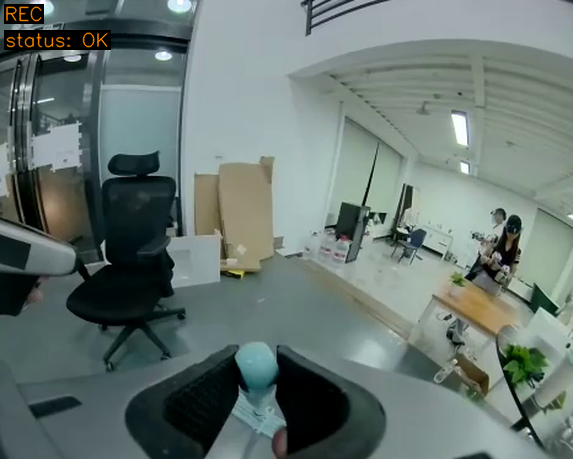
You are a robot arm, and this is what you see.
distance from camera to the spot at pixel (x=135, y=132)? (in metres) 1.48 meters
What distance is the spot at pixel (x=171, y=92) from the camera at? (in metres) 1.57 meters
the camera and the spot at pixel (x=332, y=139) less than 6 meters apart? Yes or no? Yes
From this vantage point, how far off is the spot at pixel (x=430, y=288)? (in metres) 2.88 meters
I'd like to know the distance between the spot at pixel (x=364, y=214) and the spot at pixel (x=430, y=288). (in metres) 1.84 meters
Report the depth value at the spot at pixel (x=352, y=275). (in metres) 2.85 meters
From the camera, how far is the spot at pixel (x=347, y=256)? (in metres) 3.12 meters
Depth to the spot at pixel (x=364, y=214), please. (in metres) 3.13 meters
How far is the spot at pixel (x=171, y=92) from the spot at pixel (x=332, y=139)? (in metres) 2.25 meters
